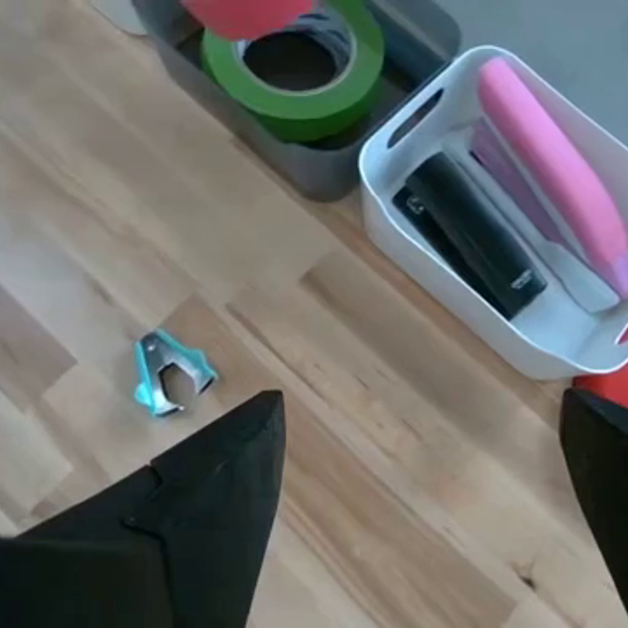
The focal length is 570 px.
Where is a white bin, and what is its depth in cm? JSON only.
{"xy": [564, 332], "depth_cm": 39.5}
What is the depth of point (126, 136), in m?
0.406
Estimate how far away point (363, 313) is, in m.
0.389
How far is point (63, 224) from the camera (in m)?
0.383
